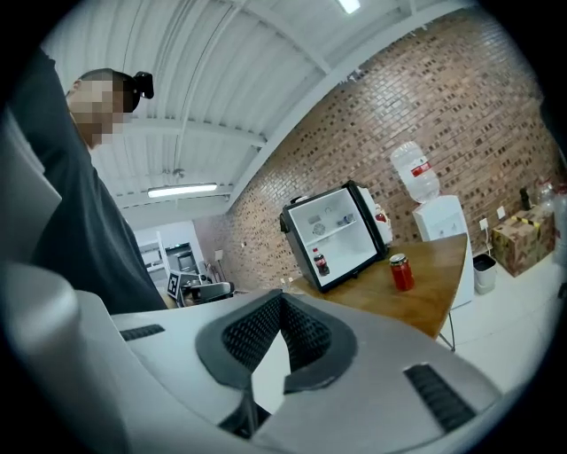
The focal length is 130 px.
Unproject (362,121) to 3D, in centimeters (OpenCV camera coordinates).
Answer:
(88.8, -111.9, 111.5)

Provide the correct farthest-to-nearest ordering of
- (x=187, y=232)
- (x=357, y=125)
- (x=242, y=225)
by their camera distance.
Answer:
(x=187, y=232) > (x=242, y=225) > (x=357, y=125)

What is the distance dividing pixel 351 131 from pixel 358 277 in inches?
59.10

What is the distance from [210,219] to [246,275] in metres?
2.654

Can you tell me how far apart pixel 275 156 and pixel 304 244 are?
1.859m

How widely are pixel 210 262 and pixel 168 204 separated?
3.159 m

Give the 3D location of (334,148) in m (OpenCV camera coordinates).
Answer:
(0.633, -0.896, 1.416)

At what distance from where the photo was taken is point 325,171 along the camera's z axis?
156.4 cm

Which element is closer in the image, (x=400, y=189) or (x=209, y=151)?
(x=400, y=189)

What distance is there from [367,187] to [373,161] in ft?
0.924

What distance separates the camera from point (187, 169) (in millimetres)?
2125

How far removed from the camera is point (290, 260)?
2.270 meters

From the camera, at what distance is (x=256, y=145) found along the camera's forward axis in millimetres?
2162

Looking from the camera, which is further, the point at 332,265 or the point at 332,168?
the point at 332,168

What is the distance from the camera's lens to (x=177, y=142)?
1509 mm

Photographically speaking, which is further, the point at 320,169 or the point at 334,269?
the point at 320,169

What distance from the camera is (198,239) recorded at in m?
4.889

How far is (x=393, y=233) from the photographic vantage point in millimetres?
1154

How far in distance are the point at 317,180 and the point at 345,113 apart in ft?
2.912

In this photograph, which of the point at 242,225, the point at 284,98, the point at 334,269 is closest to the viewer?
the point at 334,269

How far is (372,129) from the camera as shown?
107.9 cm

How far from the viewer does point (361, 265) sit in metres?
0.657

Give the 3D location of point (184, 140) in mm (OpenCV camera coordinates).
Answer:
(-1459, -1254, 1570)
